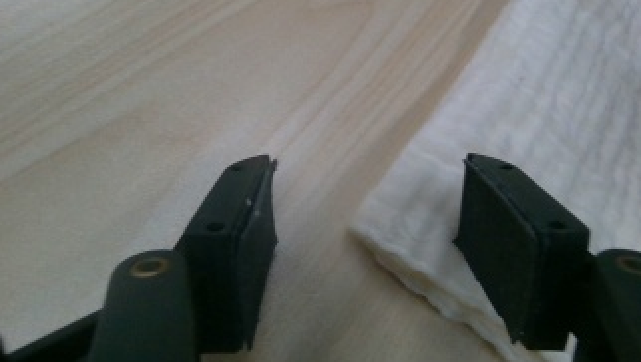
The spot at (172, 305) lies at roughly 2.3 in from the camera.
The photo places the spot at (353, 170) at a depth of 5.0 in.
The spot at (146, 275) lies at roughly 2.5 in from the camera.
The spot at (82, 10) sits 5.0 in from the camera.
Seen from the camera, the spot at (452, 104) lies at a depth of 5.5 in.
Taking depth into account, the spot at (452, 104) and the spot at (172, 305) are 4.4 in apart.
From where the picture was taken, the spot at (48, 16) is about 4.9 in away.
